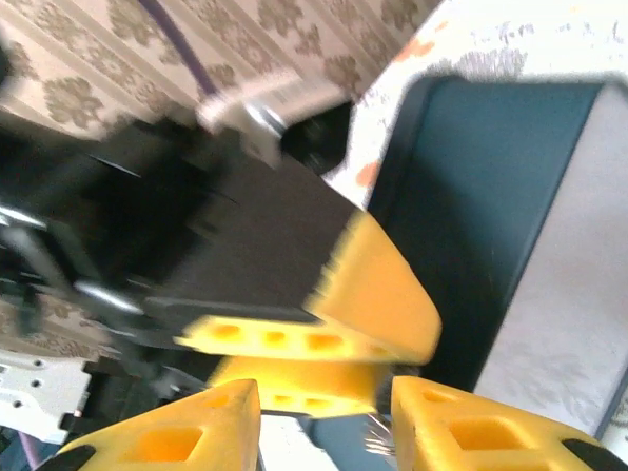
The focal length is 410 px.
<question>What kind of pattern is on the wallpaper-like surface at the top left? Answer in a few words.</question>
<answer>A brownish floral pattern</answer>
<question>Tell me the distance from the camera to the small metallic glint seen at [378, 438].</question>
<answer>Its depth is about 0.145 meters.</answer>
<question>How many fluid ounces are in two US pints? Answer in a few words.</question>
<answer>32 US fluid ounces</answer>
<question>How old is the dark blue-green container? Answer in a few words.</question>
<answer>Can't tell from the photo</answer>
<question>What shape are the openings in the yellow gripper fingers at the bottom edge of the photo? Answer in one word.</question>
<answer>Rectangular</answer>
